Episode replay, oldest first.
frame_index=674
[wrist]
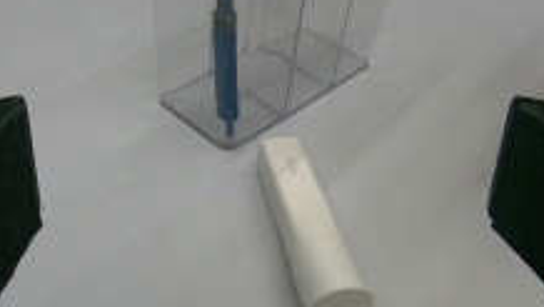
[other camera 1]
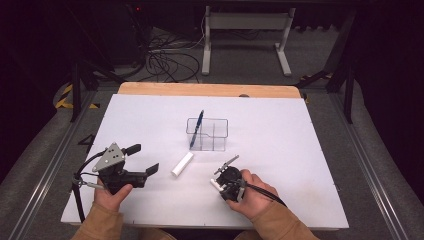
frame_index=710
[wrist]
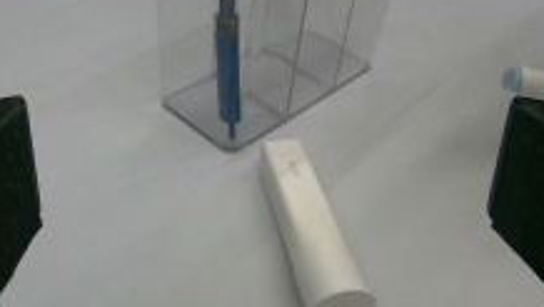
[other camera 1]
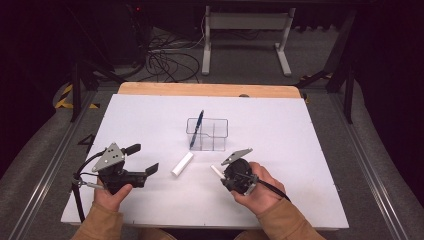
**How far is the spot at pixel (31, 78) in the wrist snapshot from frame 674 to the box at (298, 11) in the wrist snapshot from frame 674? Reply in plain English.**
~16 centimeters

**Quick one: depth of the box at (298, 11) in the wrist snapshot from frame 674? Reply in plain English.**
The depth is 25 centimeters.

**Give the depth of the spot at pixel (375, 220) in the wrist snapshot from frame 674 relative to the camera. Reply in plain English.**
The depth is 25 centimeters.

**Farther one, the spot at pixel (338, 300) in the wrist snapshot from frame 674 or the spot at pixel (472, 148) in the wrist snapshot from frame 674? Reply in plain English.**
Looks like the spot at pixel (472, 148) in the wrist snapshot from frame 674.

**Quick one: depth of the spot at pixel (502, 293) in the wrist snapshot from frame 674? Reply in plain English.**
Estimated at 23 centimeters.

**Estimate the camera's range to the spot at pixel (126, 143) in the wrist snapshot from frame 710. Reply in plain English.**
Its depth is about 28 centimeters.

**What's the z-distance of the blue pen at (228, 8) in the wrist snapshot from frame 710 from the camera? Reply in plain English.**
It's about 22 centimeters away.

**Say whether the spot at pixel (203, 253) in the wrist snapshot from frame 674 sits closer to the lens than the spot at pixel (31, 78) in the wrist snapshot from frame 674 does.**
Yes.

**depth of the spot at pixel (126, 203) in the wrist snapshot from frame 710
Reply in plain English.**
About 25 centimeters from the camera.

